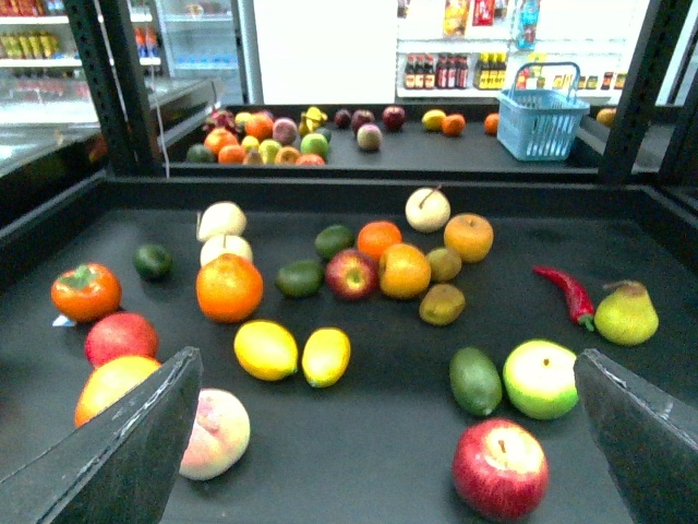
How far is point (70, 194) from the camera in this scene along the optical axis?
0.90m

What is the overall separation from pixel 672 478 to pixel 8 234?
93.9 cm

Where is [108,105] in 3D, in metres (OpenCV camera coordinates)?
(-0.527, -0.354, 0.943)

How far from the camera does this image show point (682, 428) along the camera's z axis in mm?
71

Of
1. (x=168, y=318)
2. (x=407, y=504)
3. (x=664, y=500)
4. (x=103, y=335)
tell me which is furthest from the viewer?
(x=168, y=318)

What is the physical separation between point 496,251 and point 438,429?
43.8 centimetres

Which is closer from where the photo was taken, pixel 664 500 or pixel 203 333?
pixel 664 500

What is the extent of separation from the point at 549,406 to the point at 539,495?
0.12 m

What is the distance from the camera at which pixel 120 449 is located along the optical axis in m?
0.07

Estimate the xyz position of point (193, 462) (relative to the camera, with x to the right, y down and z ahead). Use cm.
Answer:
(-14.3, 17.9, 39.6)

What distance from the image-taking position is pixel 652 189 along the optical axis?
0.95m

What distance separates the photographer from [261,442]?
46.5cm

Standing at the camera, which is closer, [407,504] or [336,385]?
[407,504]

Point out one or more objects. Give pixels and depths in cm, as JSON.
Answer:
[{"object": "red apple", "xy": [501, 467], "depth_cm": 36.4}]

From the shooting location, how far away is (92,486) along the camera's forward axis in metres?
0.06

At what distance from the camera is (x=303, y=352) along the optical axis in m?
0.59

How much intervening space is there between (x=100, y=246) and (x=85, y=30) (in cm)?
43.0

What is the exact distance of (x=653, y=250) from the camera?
81.9 cm
